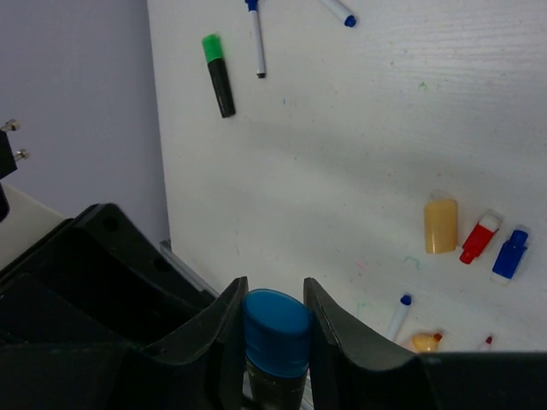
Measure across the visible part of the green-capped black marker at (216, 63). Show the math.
True span ≈ 10.6 cm
Edge pixels: (209, 35), (229, 116)
Apparent span = sqrt((229 - 209)^2 + (116 - 35)^2) = 83 px
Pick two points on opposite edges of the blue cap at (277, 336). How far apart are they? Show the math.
True span ≈ 3.2 cm
Edge pixels: (277, 291), (277, 376)
Apparent span = 376 - 291 = 85 px
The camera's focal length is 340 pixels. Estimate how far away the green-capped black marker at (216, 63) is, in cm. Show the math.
Distance from the camera = focal length * true span / apparent span = 340 * 10.6 / 83 = 43.4 cm
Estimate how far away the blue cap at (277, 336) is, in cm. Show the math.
Distance from the camera = focal length * true span / apparent span = 340 * 3.2 / 85 = 12.8 cm
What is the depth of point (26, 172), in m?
0.564
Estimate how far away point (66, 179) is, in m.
0.609
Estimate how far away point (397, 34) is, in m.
0.260
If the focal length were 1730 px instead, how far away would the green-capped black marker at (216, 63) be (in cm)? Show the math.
Distance from the camera = focal length * true span / apparent span = 1730 * 10.6 / 83 = 220.9 cm
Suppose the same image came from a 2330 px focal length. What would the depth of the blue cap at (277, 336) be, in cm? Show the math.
Distance from the camera = focal length * true span / apparent span = 2330 * 3.2 / 85 = 87.7 cm
